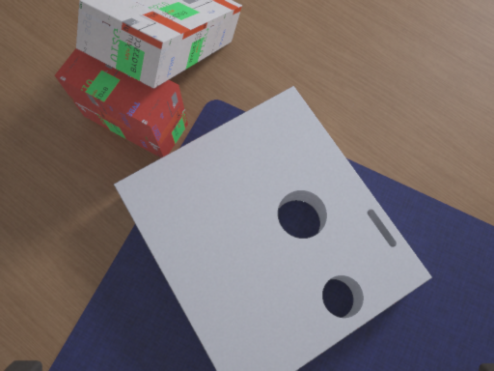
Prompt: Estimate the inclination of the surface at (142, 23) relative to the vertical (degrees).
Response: about 54°

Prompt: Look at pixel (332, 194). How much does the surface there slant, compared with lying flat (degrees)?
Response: about 0°

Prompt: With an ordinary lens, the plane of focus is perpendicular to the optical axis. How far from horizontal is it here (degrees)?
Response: about 18°

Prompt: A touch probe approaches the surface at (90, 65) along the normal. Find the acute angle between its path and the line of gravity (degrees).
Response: about 0°

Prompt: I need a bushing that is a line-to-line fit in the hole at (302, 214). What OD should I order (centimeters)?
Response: about 4 centimetres

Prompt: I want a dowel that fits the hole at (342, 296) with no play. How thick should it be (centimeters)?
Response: about 3 centimetres

